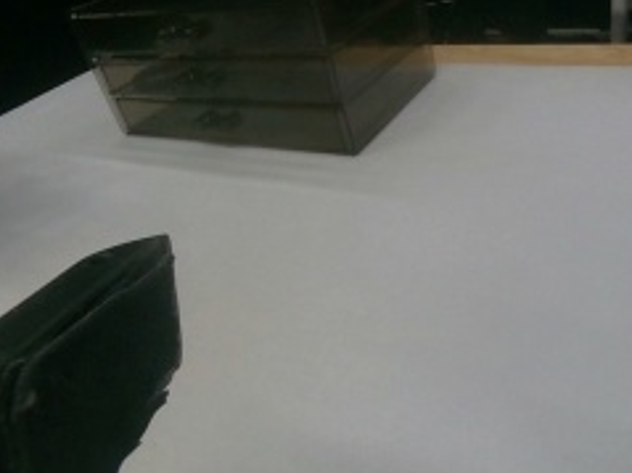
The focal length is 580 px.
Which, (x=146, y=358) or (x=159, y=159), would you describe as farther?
(x=159, y=159)

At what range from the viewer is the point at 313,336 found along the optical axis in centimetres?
25.4

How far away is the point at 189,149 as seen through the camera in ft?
1.480

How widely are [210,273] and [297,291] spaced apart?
0.184 ft

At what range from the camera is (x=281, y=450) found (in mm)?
212

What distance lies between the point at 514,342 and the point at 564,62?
0.280 meters

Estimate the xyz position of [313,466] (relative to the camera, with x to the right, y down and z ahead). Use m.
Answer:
(0.000, 0.080, 0.203)

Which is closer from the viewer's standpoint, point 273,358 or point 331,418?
point 331,418

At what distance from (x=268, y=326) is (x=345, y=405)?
6.2 centimetres

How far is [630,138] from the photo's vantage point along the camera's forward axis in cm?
30.8

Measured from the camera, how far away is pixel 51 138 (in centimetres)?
54.2

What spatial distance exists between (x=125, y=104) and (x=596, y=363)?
40.9 centimetres

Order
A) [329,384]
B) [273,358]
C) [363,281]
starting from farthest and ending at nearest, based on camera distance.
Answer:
[363,281] → [273,358] → [329,384]

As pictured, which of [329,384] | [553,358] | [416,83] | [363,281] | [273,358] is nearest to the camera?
[553,358]

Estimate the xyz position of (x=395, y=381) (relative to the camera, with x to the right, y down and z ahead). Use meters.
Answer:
(0.031, 0.056, 0.221)

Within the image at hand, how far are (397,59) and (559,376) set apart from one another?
0.263m

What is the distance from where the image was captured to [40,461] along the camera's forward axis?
63mm

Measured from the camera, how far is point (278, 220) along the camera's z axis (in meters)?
0.336

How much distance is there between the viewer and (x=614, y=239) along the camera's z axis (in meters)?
0.248

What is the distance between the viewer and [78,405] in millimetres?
68

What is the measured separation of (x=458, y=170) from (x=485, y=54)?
0.180 meters

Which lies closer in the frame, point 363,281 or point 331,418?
point 331,418

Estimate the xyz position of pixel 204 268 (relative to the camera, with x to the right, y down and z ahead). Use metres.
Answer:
(-0.057, 0.017, 0.318)
